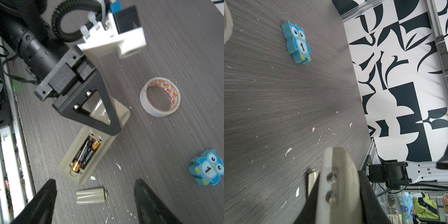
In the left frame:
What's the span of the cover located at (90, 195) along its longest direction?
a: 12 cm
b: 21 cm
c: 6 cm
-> c
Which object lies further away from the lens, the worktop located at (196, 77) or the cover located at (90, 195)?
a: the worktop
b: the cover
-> a
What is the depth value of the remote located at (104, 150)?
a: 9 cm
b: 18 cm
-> b
